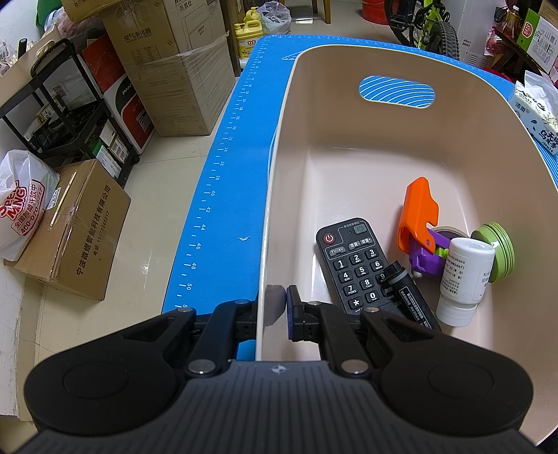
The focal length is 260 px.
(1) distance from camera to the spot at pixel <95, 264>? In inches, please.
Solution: 25.1
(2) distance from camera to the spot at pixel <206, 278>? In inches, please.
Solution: 8.5
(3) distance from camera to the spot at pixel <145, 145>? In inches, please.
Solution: 37.4
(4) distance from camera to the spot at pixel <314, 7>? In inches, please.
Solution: 59.7
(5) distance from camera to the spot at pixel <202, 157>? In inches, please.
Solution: 35.1
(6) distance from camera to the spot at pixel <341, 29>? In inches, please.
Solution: 53.9
